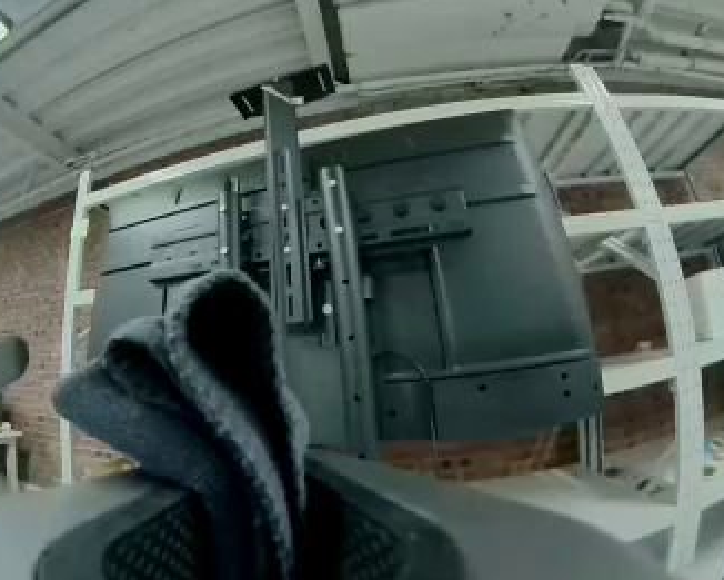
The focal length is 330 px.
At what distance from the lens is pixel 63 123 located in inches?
64.55

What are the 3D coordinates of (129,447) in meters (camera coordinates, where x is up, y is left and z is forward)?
(-0.042, 0.057, 0.067)

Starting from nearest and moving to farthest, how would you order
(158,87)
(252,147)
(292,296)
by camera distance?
1. (292,296)
2. (252,147)
3. (158,87)

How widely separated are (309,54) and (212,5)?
581 mm

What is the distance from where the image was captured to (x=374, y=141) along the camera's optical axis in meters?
0.79

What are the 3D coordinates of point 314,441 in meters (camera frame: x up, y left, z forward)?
(-0.267, 0.074, 0.561)

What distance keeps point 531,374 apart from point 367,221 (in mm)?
389

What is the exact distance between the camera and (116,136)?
195.4 centimetres

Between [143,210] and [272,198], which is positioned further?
[143,210]

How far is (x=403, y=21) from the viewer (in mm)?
1356

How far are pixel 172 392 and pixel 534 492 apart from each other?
151.5 cm

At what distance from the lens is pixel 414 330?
63.6 cm

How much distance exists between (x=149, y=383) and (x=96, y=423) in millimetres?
23

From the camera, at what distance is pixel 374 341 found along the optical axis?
2.068 feet

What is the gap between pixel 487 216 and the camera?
0.69 meters

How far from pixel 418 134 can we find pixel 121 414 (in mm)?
837

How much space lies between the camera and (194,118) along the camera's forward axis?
1.88 metres

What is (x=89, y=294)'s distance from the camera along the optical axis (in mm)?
924

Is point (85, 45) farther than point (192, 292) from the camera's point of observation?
Yes

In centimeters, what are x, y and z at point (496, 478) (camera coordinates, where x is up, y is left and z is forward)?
(-79.3, -61.3, 137.0)

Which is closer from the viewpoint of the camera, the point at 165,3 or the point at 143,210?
the point at 143,210

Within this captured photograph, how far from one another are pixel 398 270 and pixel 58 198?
2.80 meters

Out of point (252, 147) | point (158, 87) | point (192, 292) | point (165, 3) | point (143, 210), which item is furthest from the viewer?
point (158, 87)
